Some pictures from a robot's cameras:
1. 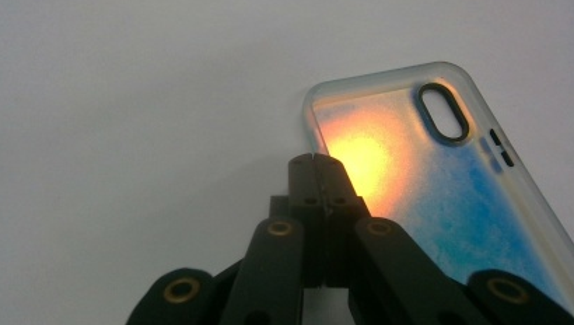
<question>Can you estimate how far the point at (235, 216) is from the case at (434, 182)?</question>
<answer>7.0 cm</answer>
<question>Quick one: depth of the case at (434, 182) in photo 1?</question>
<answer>10.3 cm</answer>
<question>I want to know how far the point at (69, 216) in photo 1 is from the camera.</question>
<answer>10.6 cm</answer>
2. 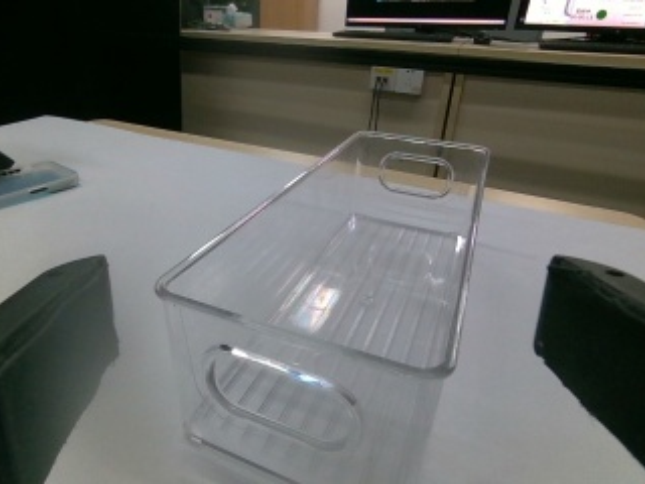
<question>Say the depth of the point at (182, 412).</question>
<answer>17.2 cm</answer>
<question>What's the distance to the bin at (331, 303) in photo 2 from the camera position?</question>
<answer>27.2 cm</answer>
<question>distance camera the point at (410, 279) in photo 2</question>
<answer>30.1 cm</answer>
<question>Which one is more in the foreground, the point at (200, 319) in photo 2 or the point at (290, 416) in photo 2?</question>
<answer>the point at (200, 319) in photo 2</answer>
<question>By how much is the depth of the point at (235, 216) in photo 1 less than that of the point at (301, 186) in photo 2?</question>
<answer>14.2 cm</answer>
